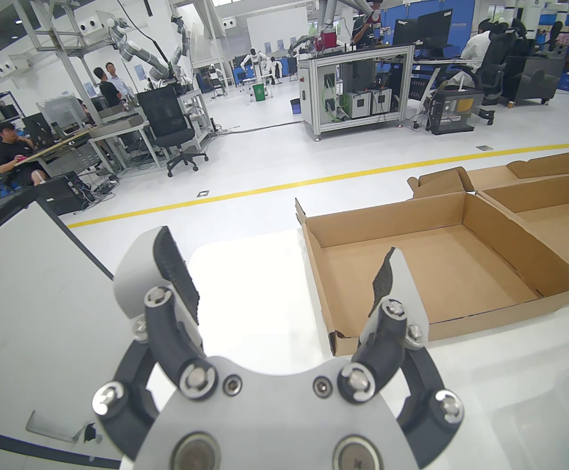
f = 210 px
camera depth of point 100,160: 3.61 m.
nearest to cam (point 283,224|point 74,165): Point 283,224.
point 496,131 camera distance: 2.36 m.
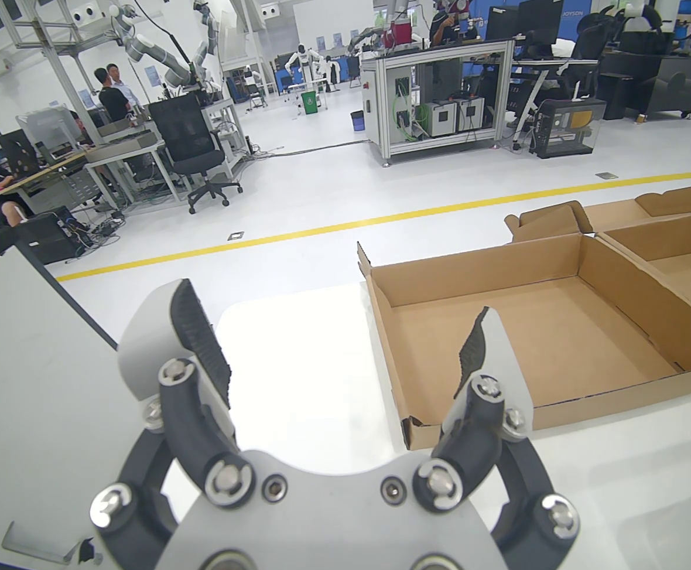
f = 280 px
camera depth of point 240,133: 3.93 m.
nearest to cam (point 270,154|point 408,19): Point 408,19.
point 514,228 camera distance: 0.60 m.
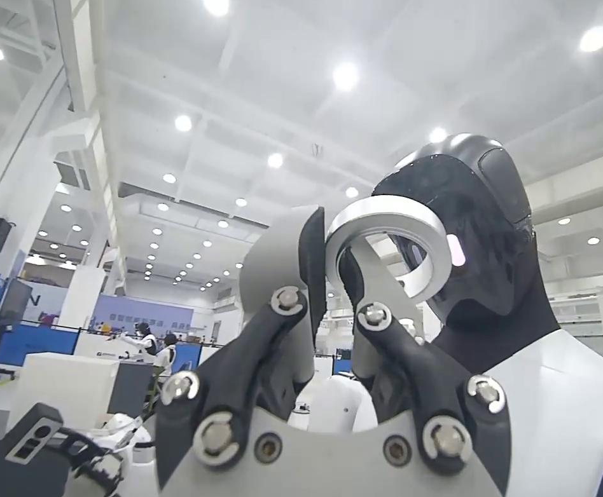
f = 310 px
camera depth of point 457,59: 3.30 m.
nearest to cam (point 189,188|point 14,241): Point 14,241.
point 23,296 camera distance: 5.37 m.
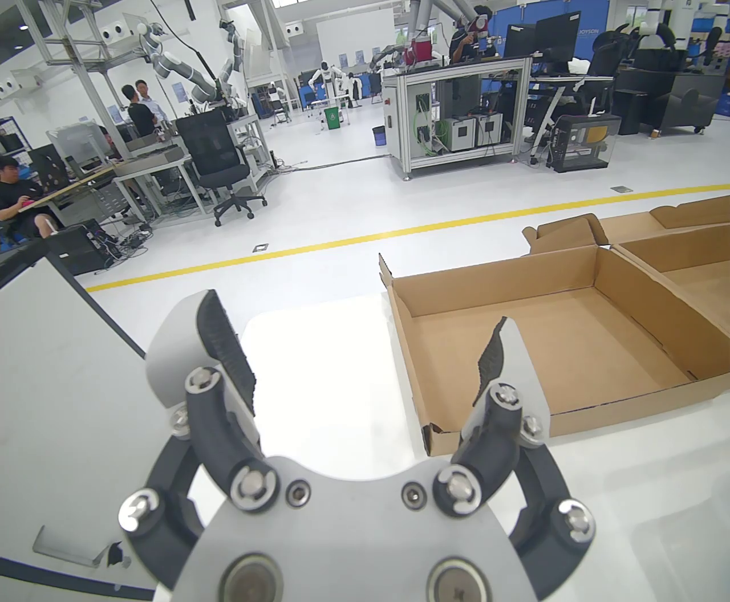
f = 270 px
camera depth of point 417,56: 2.51 m.
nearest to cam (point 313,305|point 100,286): Point 313,305.
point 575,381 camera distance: 0.30 m.
